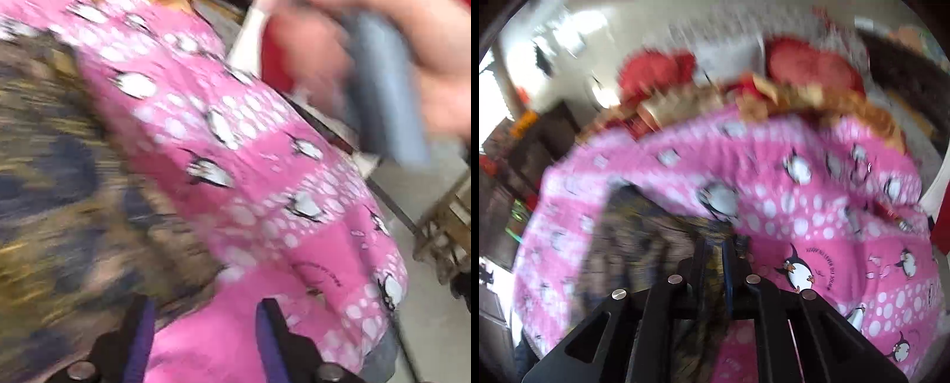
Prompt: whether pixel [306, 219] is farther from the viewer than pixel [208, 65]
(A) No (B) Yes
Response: A

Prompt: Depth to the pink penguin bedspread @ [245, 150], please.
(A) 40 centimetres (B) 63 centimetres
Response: A

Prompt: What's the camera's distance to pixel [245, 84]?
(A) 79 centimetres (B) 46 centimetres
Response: B

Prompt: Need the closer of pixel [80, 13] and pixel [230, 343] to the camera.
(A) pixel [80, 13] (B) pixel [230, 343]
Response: B

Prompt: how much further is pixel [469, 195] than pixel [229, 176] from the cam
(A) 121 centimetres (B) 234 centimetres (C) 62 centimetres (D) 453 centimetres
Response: A

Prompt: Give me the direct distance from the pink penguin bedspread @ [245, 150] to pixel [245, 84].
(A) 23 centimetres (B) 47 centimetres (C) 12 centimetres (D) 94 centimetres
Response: C

